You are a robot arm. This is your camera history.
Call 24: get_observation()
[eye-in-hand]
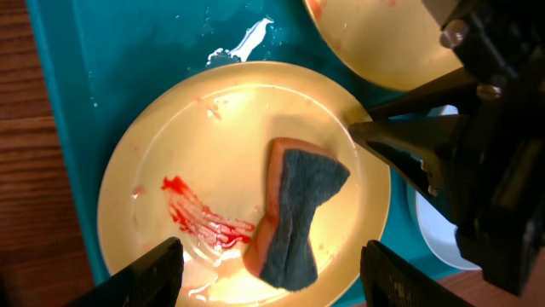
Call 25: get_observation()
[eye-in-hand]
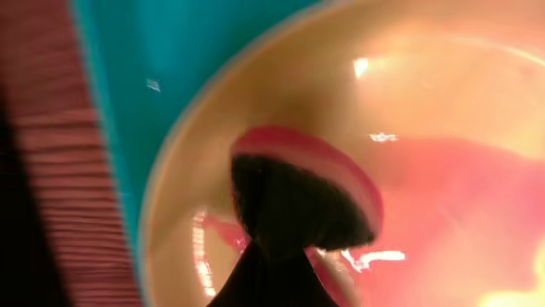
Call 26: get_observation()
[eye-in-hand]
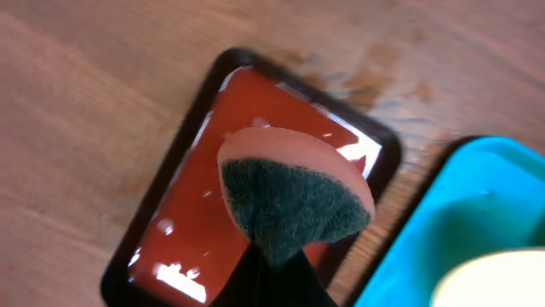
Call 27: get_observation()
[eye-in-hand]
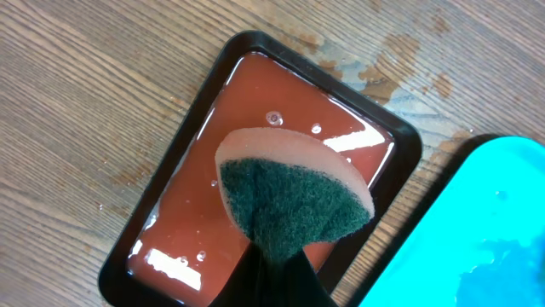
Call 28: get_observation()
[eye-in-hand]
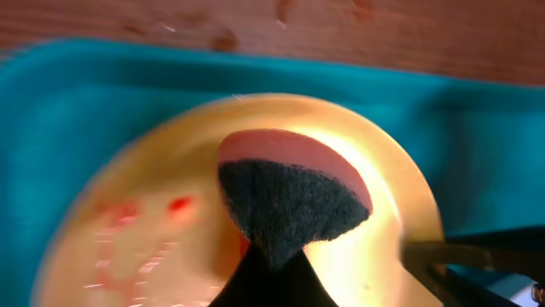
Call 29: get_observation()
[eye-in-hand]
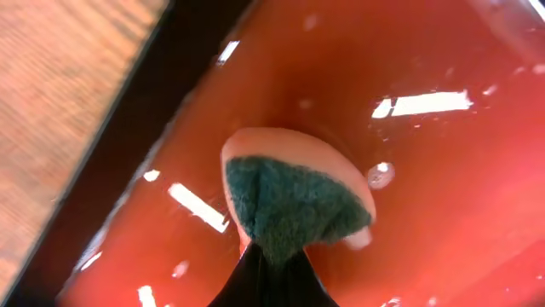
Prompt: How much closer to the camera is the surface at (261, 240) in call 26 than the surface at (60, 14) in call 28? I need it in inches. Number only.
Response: 1.1

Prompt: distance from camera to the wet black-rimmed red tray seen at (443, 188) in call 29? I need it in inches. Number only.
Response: 4.4

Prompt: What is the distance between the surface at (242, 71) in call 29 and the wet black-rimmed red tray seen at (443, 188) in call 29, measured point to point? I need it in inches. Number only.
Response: 3.7

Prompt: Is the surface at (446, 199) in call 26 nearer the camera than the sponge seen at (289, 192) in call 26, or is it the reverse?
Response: sponge seen at (289, 192) in call 26

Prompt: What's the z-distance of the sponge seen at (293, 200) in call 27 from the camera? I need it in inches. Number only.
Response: 3.5

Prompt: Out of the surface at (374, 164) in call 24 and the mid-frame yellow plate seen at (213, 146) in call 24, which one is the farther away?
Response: surface at (374, 164) in call 24

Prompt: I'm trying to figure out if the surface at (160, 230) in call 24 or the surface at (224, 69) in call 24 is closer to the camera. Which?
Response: surface at (224, 69) in call 24

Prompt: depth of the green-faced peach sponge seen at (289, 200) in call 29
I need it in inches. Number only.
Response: 3.1

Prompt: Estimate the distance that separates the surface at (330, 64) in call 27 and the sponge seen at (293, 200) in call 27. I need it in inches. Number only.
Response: 8.2

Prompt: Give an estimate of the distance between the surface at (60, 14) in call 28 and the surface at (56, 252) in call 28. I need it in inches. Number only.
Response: 4.0

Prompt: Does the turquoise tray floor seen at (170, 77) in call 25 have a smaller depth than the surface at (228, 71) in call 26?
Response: Yes.

